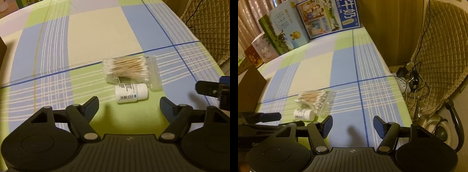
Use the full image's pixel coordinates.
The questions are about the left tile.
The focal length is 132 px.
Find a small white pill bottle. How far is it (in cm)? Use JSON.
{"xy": [131, 93], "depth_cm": 18.4}
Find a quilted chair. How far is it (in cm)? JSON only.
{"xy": [226, 20], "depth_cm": 50.8}
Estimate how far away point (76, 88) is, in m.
0.20
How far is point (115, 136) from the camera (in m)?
0.06
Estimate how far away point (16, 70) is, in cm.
20.2
